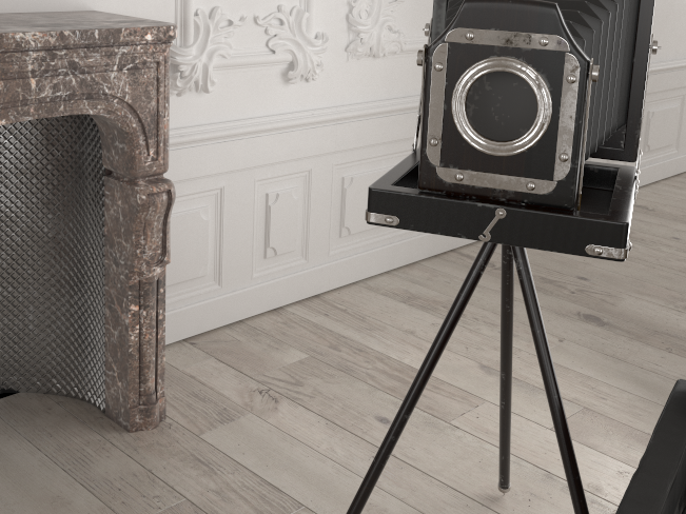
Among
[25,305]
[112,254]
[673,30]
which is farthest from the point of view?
[673,30]

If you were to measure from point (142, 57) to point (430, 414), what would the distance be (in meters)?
1.48

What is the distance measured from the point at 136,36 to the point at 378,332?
167 centimetres

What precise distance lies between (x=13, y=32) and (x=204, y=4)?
1072mm

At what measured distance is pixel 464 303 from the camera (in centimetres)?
210

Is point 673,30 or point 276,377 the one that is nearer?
point 276,377

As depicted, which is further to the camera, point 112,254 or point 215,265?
point 215,265

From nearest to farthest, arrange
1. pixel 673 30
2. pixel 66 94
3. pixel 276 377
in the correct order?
1. pixel 66 94
2. pixel 276 377
3. pixel 673 30

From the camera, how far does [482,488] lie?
2759 mm

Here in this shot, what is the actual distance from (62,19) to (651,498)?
1.95 meters

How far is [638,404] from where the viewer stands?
327cm

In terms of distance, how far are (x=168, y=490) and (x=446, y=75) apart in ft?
4.89

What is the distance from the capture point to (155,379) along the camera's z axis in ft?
9.71

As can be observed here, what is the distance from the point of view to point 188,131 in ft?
10.8

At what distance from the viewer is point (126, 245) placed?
2.75m

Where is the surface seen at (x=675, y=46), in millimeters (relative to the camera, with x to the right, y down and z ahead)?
(2185, -1371, 6009)

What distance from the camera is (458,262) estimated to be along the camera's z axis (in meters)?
4.53

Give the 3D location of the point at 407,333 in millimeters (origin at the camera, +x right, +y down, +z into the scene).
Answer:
(251, 294, 3730)

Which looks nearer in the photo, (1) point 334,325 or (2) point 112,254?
(2) point 112,254

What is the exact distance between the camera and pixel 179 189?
3.36 metres

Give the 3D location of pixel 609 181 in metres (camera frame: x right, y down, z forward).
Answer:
(0.62, -0.18, 2.18)

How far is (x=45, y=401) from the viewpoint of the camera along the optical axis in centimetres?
308

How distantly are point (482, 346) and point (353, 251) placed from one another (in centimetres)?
79
